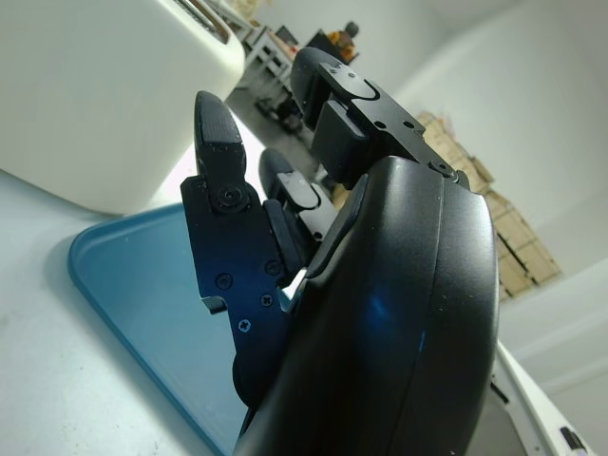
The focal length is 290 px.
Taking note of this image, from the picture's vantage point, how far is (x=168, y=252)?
0.25 metres

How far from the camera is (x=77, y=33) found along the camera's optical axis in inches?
6.09

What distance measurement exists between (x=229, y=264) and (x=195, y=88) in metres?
0.15

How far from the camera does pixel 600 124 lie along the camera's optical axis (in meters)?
2.81

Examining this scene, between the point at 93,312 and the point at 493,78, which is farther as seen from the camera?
the point at 493,78

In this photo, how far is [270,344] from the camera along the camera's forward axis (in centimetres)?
7.1

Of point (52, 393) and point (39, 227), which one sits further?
point (39, 227)

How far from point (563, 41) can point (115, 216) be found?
4.29m

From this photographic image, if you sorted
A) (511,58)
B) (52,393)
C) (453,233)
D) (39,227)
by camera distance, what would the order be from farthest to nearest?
(511,58) → (39,227) → (52,393) → (453,233)

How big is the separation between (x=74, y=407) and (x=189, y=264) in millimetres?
130

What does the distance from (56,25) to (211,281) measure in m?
0.18

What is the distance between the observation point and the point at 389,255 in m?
0.06

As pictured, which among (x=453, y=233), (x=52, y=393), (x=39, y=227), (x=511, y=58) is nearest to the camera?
(x=453, y=233)

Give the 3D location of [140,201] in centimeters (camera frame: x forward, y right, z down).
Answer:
(24.0, -13.0, -1.8)

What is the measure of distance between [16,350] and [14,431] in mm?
40

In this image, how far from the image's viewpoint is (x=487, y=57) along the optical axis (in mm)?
3009

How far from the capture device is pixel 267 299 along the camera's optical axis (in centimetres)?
7.5

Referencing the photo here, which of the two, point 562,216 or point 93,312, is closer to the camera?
point 93,312

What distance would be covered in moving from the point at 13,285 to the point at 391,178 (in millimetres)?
215

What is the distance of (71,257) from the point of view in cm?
18.8

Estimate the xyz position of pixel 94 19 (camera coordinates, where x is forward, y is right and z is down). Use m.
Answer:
(0.152, -0.108, -0.111)

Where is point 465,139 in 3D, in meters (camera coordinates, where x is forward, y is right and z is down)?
(3.173, 1.919, -0.937)

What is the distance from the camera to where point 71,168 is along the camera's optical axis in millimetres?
199
